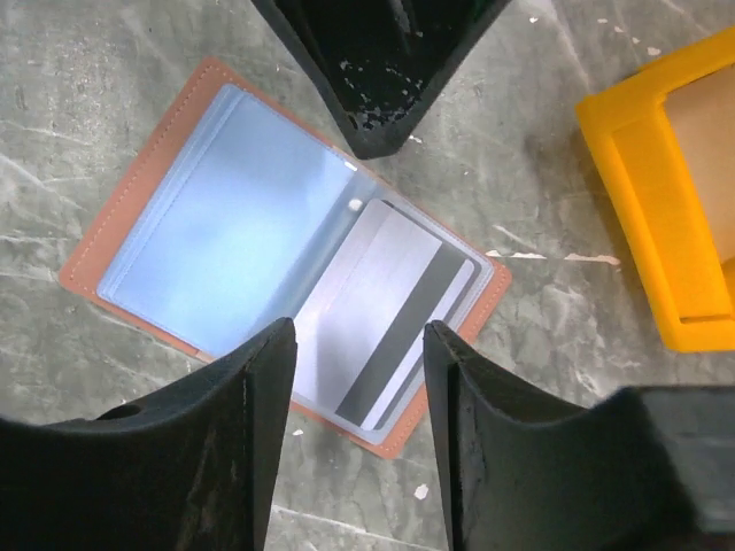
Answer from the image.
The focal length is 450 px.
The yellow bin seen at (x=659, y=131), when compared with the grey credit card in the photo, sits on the right.
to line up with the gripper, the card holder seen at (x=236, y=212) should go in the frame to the right.
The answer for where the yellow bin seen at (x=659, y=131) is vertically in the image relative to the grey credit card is up.
